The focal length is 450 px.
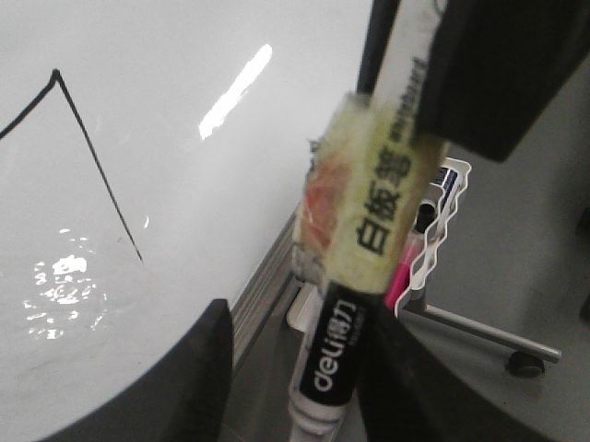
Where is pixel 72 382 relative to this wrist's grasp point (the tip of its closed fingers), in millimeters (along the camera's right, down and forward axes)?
(-98, 46, 86)

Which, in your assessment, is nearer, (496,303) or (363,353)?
(363,353)

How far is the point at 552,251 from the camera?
1225 mm

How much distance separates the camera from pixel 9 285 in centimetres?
19.6

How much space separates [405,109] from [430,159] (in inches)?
0.48

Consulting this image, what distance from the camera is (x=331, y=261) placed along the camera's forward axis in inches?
4.15

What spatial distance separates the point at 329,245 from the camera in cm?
10.6

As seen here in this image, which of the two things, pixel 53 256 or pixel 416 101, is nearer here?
pixel 416 101

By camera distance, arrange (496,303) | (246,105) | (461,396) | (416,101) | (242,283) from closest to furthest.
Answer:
(461,396) < (416,101) < (242,283) < (246,105) < (496,303)

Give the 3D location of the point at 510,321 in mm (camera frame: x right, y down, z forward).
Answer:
(528, 294, 1128)

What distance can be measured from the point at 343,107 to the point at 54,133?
0.166 metres

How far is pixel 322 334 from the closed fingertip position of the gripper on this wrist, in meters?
0.011

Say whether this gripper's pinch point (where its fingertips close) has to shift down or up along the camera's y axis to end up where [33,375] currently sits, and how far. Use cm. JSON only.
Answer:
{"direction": "down", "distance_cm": 4.0}

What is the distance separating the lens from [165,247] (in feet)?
0.777

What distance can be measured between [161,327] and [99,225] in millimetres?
59

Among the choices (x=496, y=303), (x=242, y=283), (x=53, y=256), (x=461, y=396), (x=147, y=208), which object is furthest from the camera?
(x=496, y=303)

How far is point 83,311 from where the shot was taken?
0.689 ft

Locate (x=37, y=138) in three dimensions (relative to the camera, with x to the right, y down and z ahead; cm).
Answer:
(-12.0, -3.0, 21.2)

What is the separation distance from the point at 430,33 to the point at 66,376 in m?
0.201

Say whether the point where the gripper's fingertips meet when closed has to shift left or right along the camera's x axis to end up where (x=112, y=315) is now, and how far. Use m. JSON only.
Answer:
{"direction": "left", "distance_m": 0.086}

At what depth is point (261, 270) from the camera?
266 mm

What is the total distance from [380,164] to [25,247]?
0.570 feet

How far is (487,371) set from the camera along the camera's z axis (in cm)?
106.8

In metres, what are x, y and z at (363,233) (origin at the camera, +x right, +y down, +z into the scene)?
(0.015, 0.007, 0.102)

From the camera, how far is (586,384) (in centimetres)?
100.9

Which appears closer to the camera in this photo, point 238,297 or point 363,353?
point 363,353

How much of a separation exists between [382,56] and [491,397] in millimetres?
1124
